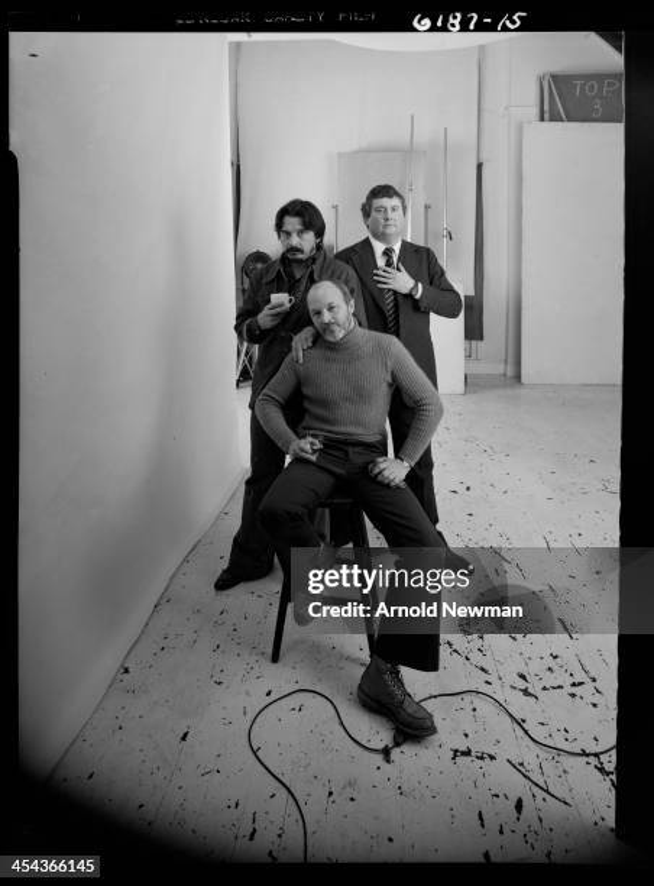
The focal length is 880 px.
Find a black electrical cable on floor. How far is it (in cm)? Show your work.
Location: (398, 741)
Edges: (253, 753), (612, 744)
Size in the image = √((612 - 253)² + (753 - 744)²) = 359 px
Actual size ≈ 105.2 cm
Distance = focal length · actual size / size in the image = 880 · 105.2 / 359 = 257.9 cm
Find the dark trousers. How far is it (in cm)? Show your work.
Location: (375, 504)
Edges: (306, 461), (436, 669)
Size in the image = √((436 - 306)² + (669 - 461)²) = 245 px
Actual size ≈ 82.0 cm
Distance = focal length · actual size / size in the image = 880 · 82.0 / 245 = 294.5 cm
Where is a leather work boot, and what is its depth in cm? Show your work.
Location: (394, 699)
Edges: (365, 671), (429, 734)
Size in the image = √((429 - 365)² + (734 - 671)²) = 90 px
Actual size ≈ 27.4 cm
Distance = focal length · actual size / size in the image = 880 · 27.4 / 90 = 267.9 cm
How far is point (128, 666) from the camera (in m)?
2.973
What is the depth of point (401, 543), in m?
2.844
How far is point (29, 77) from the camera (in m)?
2.288
